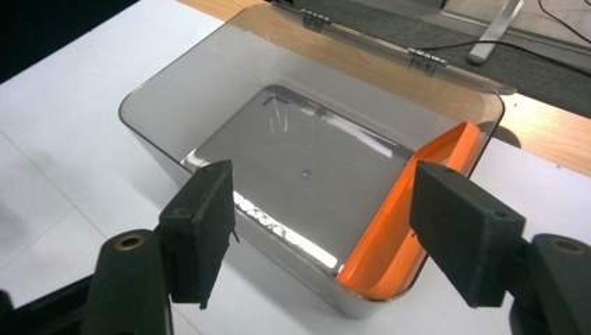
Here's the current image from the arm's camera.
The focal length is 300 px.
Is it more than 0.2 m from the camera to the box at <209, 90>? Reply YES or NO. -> YES
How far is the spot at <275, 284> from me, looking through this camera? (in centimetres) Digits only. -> 24.1
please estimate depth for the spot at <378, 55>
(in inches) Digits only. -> 10.0
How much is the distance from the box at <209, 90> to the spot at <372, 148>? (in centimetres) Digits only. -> 16.9
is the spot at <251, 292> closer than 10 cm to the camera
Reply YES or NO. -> NO
